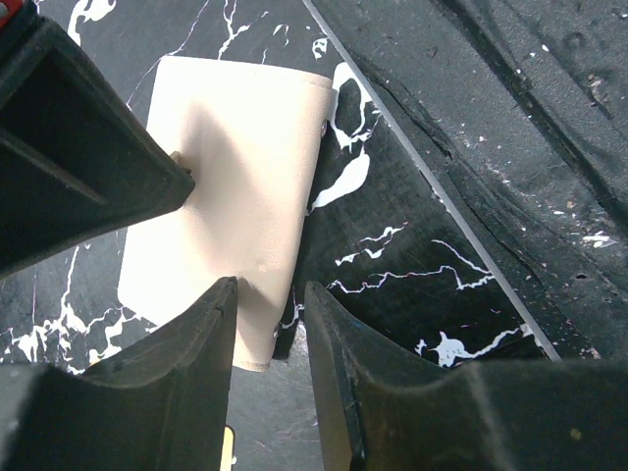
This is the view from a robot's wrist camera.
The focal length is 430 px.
camera range to the point at (595, 305) (mm):
124
distance from camera to the point at (537, 26) (mm):
124
lens-to-point at (65, 94) distance (mm):
94
the point at (46, 328) depth (mm):
229
line length the point at (106, 305) to the point at (65, 94) (mm):
138
